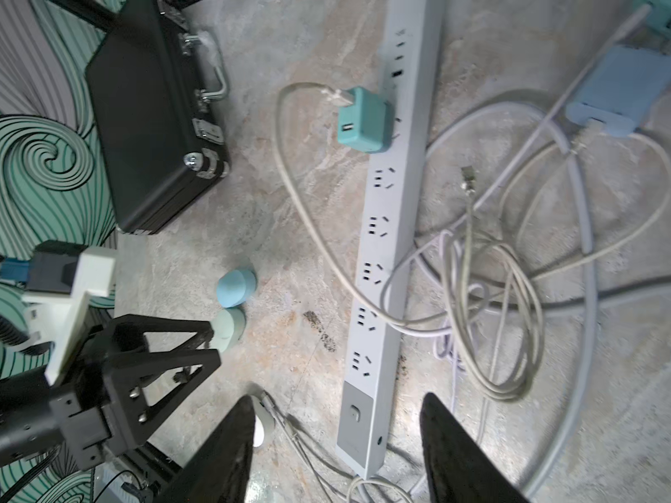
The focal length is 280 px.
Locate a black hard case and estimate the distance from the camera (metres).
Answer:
(151, 118), 0.391 metres

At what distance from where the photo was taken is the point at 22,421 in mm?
192

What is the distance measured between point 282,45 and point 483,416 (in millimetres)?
446

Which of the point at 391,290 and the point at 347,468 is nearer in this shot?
the point at 391,290

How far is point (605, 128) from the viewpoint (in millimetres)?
214

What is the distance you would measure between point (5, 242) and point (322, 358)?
1.875ft

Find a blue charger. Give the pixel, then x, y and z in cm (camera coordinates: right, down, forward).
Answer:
(622, 89), at (20.1, -10.6, 20.0)

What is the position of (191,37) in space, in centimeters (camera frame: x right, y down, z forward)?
(-20.9, -29.0, 40.5)

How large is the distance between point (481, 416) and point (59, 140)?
2.474 ft

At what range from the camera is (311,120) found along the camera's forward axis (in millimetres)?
340

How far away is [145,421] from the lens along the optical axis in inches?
8.50

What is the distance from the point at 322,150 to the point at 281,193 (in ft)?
0.24

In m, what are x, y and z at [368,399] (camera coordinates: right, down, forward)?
(0.032, 0.132, 0.272)

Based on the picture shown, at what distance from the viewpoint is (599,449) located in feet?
0.73

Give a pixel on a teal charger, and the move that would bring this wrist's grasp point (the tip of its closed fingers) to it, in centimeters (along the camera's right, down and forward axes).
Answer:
[364, 120], offset (2.5, -15.0, 13.6)

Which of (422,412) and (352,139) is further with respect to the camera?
(352,139)

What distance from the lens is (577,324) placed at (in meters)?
0.23

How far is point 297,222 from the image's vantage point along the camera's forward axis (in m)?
0.35

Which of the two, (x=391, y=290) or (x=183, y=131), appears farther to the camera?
(x=183, y=131)

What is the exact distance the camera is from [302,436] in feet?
1.14
